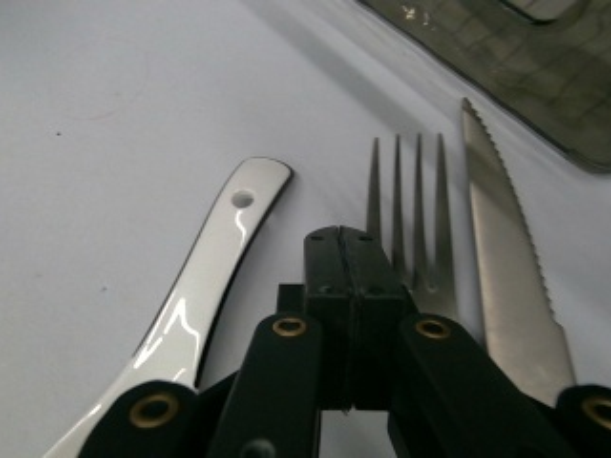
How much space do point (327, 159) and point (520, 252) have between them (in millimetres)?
61

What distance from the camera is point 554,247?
11.5cm

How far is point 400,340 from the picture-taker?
66 mm

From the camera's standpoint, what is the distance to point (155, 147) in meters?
0.14

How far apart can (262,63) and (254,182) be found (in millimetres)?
48

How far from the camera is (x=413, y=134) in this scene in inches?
5.21

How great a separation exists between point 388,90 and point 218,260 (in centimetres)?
7.9

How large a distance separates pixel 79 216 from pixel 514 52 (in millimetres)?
139

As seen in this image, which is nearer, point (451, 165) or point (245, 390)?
point (245, 390)

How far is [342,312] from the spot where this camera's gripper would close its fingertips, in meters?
0.04

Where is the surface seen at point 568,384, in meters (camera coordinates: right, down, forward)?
(0.063, 0.038, 0.101)

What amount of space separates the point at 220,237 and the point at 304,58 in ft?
0.24

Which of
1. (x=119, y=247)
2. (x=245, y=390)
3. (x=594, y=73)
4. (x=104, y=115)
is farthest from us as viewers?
(x=104, y=115)

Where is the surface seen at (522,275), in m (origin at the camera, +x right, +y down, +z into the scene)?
(0.058, 0.012, 0.112)

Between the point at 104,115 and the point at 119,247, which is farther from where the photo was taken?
the point at 104,115

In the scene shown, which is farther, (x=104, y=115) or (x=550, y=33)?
(x=104, y=115)

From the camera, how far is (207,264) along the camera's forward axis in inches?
4.80

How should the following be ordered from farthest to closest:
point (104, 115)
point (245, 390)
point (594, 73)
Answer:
point (104, 115) → point (594, 73) → point (245, 390)

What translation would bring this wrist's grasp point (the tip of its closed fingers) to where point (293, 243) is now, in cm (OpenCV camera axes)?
(-1.0, -0.2, 1.0)

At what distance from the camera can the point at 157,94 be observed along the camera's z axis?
148 millimetres

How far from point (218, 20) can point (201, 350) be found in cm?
12.4

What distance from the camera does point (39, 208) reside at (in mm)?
134

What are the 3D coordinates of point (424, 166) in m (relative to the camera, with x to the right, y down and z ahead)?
(0.036, -0.019, 0.128)

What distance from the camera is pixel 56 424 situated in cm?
10.8

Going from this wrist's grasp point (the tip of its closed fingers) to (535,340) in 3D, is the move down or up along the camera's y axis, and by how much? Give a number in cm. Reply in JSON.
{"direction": "down", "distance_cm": 2.2}

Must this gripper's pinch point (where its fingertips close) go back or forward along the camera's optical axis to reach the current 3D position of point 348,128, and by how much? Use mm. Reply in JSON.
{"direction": "forward", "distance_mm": 23}

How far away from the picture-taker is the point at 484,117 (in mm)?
132
